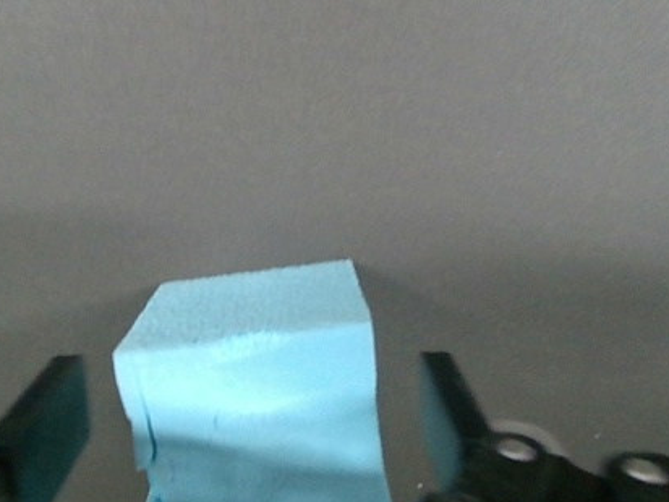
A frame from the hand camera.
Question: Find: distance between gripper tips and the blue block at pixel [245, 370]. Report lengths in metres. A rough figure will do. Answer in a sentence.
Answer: The straight-line distance between the gripper tips and the blue block at pixel [245, 370] is 0.03 m.

